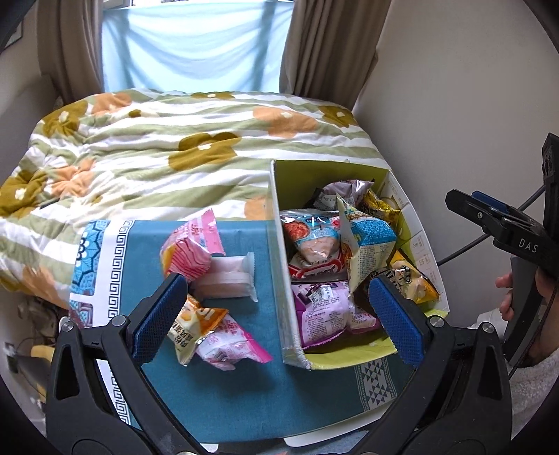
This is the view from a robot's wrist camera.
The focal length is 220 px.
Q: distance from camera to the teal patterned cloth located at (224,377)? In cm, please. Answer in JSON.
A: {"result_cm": 26.2}
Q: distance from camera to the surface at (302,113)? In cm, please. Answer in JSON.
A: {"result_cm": 100.5}
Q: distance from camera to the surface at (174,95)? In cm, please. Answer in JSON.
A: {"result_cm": 101.9}
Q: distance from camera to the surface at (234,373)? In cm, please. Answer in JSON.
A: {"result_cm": 27.0}
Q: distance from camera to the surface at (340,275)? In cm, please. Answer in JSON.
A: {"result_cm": 34.8}
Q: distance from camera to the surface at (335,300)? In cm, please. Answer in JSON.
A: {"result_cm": 27.9}
